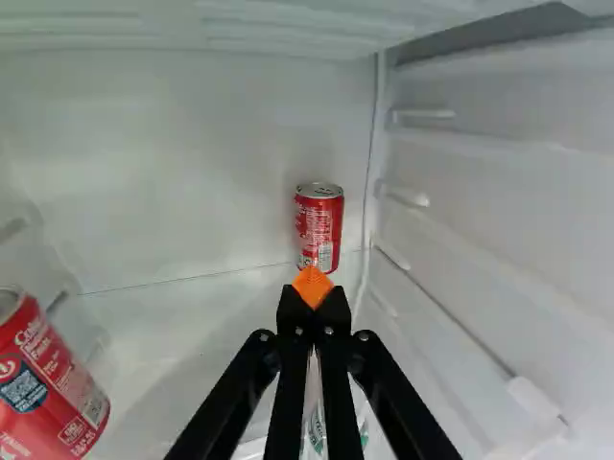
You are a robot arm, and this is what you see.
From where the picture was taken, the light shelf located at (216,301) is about 13 inches away.
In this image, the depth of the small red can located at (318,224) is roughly 10 inches.
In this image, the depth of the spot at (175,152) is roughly 9 inches.
